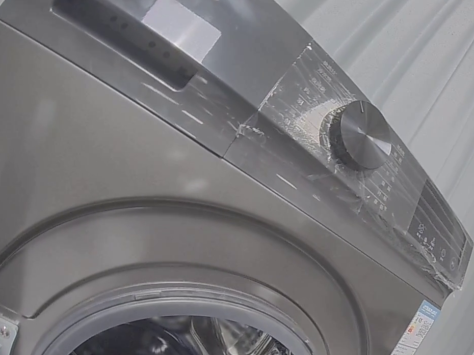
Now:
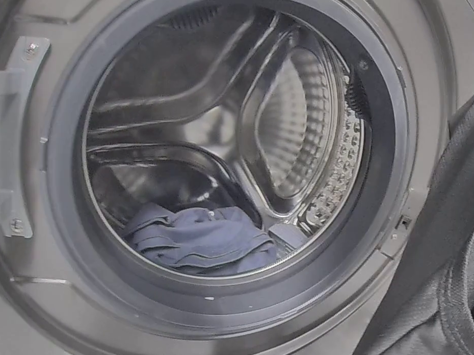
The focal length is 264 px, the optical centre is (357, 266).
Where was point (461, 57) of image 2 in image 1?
[373, 310]
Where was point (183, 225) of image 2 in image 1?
out of view
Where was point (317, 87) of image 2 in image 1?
hidden
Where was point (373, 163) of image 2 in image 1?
out of view
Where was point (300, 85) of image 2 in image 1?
hidden
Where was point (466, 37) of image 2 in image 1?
[379, 293]
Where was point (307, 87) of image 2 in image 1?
hidden
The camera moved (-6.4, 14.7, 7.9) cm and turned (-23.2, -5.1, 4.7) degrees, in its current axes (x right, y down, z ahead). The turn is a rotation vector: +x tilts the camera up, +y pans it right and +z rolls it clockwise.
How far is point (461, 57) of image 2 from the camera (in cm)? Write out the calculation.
In image 1: (373, 310)
Lens distortion: too large to triangulate
Depth by eye ~ 22.4 cm
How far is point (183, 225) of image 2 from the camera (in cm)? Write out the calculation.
In image 1: out of view, so can't triangulate
Depth by eye ~ 34.5 cm
